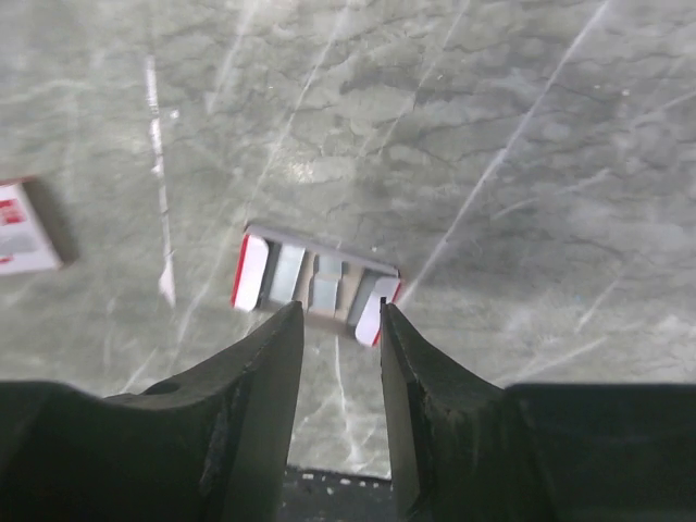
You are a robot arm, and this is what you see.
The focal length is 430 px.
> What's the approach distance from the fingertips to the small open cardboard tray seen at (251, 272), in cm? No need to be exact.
3 centimetres.
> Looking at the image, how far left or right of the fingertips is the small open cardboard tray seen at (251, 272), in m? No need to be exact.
0.04 metres left.
